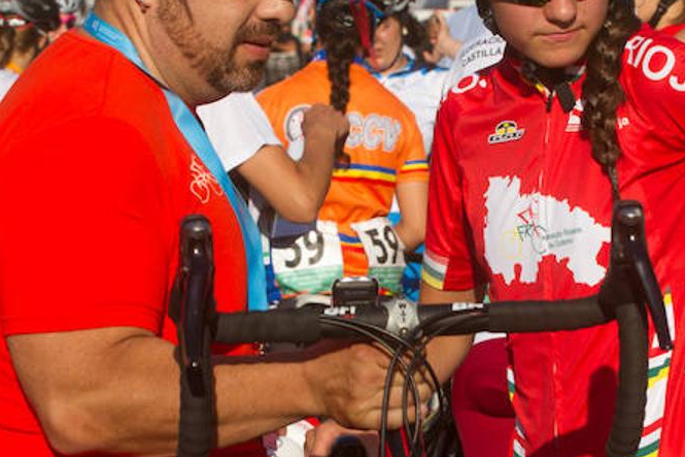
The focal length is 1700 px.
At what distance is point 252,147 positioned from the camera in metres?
5.86

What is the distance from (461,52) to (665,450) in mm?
4390

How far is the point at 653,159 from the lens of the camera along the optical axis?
11.3 ft

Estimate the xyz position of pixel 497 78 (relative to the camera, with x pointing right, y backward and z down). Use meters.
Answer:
(0.34, -3.71, -0.33)

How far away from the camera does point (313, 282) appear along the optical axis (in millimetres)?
6999

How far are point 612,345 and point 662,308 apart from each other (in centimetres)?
90

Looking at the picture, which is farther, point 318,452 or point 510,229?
point 318,452

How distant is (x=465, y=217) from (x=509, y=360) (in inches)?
13.8

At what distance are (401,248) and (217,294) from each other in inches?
173

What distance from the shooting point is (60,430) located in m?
2.79

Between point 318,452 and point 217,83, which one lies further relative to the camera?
point 318,452

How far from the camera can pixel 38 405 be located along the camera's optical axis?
9.19ft

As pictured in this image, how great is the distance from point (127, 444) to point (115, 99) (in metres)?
0.58

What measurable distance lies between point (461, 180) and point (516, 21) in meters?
0.39

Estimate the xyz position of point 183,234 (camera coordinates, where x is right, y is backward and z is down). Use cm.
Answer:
(-23, -247, 1)

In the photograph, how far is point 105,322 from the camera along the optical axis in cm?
273

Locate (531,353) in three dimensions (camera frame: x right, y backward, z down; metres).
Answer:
(0.39, -3.52, 0.26)

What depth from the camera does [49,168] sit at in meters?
2.78

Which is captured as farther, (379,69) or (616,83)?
(379,69)

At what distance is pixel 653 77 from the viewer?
3.41 metres

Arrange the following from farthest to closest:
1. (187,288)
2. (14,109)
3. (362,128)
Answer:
(362,128)
(14,109)
(187,288)

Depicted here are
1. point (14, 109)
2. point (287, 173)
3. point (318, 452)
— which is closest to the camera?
point (14, 109)

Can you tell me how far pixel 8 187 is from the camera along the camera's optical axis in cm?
282
